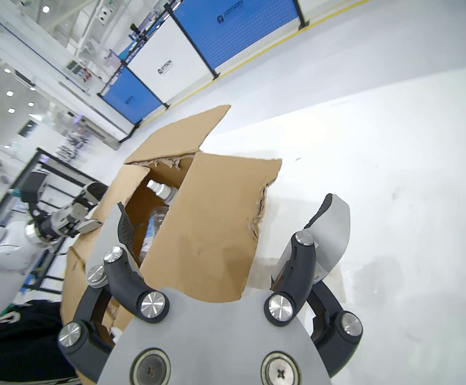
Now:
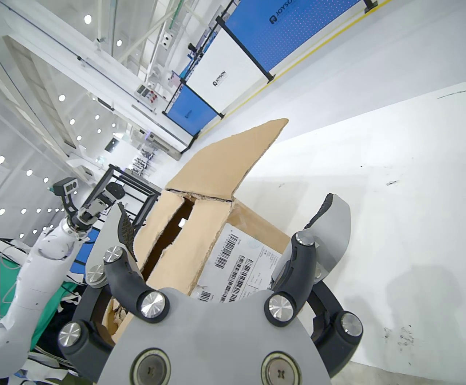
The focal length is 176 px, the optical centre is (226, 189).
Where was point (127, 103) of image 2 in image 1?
[52, 79]
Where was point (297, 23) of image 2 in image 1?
[244, 28]
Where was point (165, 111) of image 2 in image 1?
[100, 93]
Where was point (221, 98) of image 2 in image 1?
[166, 88]
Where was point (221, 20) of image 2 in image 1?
[169, 7]
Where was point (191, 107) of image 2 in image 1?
[132, 92]
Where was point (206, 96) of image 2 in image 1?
[150, 83]
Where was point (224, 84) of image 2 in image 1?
[169, 73]
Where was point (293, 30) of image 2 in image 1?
[239, 33]
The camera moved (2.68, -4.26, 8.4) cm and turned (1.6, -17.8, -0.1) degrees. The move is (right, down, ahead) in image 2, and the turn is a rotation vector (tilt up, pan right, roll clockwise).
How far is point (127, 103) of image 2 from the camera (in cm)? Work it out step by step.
Same point in image 1: (52, 79)
Lens distortion: too large to triangulate
Estimated depth ~ 373.3 cm
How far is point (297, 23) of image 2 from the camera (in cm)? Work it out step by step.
Same point in image 1: (244, 28)
Lens distortion: too large to triangulate
Estimated depth ~ 203.8 cm
